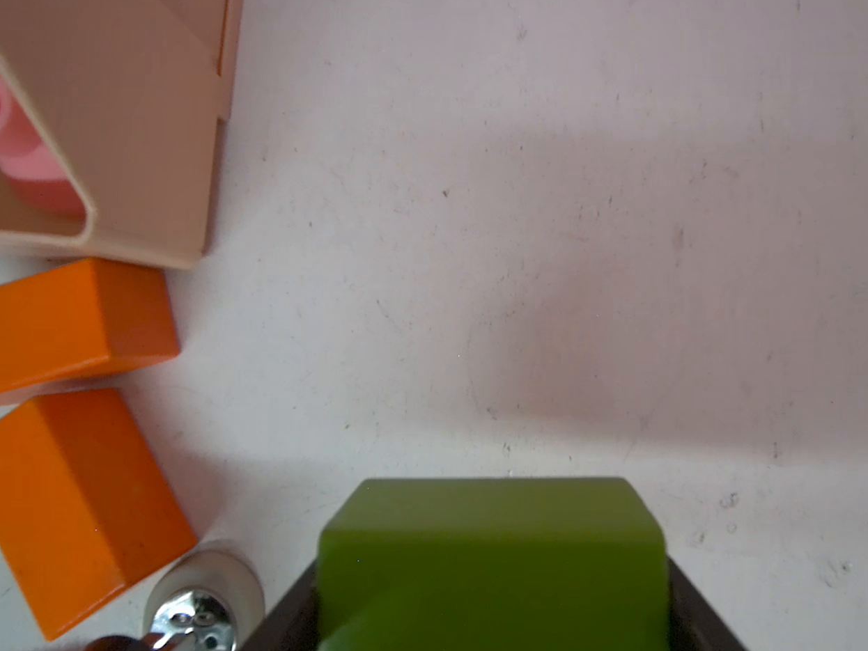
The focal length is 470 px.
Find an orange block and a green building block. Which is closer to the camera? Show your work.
Orange block: pixel (80, 510), depth ~ 13.4 cm
Green building block: pixel (493, 587), depth ~ 7.9 cm
Comparison: 7.9 < 13.4
Answer: green building block
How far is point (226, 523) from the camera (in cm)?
16.0
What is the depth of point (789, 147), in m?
0.17
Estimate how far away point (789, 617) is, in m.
0.15
